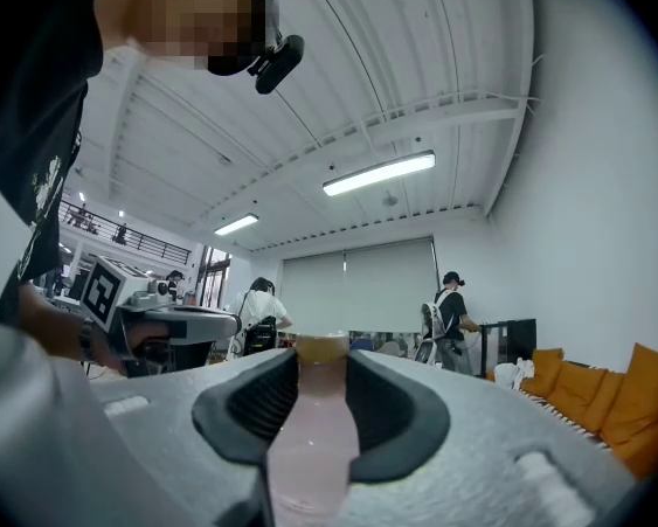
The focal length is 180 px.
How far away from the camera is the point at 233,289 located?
5.431m

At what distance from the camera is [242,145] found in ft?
5.922

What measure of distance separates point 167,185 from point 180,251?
432.7 centimetres

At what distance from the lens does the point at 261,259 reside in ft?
16.659

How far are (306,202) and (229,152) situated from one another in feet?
4.846

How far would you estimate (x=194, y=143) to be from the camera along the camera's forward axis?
163.5 centimetres

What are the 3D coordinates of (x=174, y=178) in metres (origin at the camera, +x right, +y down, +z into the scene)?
(-2.503, -1.431, 2.139)

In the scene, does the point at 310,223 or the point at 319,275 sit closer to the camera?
the point at 310,223

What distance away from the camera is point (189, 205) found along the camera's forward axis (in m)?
2.877

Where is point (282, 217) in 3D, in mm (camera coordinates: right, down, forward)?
(-944, -934, 3458)

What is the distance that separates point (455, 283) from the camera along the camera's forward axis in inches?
82.74

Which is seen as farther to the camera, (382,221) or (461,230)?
(382,221)

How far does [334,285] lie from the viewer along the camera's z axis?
4.057m

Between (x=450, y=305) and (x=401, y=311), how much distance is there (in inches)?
58.31

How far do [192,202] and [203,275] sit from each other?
3.323 metres

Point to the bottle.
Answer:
(312, 436)

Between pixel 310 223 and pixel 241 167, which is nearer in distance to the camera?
pixel 241 167

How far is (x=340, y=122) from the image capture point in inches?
63.25
